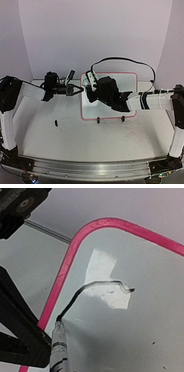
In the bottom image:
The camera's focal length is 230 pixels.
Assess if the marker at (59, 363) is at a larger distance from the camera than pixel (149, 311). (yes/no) No
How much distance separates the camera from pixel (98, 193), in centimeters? Maybe 50.3 cm.
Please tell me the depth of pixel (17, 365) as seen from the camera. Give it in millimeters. Estimated at 309 mm.
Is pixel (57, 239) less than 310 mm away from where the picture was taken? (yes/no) No
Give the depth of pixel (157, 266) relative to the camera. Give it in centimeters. It's roughly 12.2 cm from the lens.
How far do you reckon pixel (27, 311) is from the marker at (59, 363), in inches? Approximately 2.2 in.
